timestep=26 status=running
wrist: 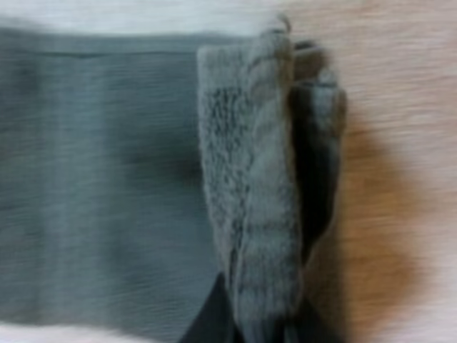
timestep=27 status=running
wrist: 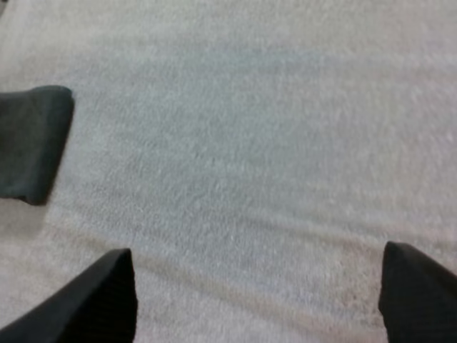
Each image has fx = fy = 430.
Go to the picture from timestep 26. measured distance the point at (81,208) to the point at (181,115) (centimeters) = 5.6
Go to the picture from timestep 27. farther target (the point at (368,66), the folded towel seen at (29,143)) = folded towel seen at (29,143)
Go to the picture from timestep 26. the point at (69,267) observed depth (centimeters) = 18.0
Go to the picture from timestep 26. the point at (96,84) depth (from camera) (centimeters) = 16.5
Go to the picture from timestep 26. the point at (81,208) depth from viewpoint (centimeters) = 17.4
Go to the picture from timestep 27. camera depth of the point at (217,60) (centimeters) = 51.0
